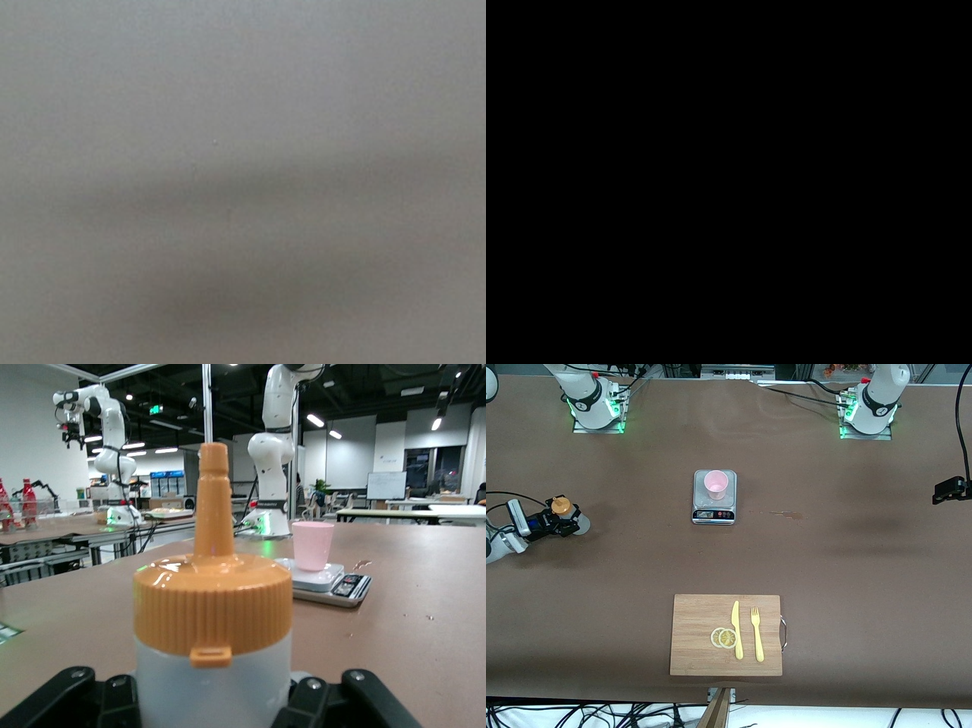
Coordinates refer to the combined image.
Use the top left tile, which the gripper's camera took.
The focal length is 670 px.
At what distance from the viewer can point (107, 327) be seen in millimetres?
566

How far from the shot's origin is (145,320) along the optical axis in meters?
0.564

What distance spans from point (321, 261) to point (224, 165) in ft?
0.373

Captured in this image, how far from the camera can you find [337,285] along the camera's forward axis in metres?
0.557

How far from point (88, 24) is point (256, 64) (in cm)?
12.8

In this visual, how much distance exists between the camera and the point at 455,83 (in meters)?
0.520

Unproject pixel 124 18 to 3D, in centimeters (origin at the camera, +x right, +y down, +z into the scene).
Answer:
(-8.7, -12.1, 51.2)

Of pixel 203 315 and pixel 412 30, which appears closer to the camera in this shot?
pixel 412 30

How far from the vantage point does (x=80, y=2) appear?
51.0 centimetres

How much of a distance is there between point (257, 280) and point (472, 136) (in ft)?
0.690

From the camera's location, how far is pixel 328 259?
1.810 ft

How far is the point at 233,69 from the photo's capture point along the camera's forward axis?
519 mm

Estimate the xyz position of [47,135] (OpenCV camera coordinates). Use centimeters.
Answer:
(-15.1, -3.5, 53.1)

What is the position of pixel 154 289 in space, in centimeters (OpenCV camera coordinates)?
(-7.4, 9.0, 55.8)

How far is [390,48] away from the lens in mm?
515

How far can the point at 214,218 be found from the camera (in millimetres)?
545

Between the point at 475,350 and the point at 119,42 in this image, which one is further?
the point at 475,350

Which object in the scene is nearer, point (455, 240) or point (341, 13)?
point (341, 13)

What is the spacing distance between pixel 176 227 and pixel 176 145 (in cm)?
6.6

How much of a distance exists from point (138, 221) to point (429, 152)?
0.241 m

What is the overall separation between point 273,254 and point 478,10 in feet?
0.815
